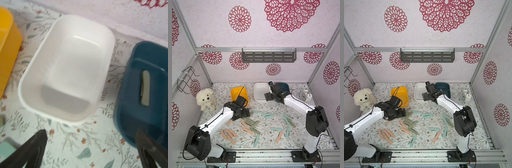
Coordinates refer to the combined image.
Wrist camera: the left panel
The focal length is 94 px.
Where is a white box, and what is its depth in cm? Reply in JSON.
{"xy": [74, 65], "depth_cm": 28.0}
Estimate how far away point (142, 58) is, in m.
0.296
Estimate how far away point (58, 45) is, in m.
0.285
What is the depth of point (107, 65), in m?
0.216
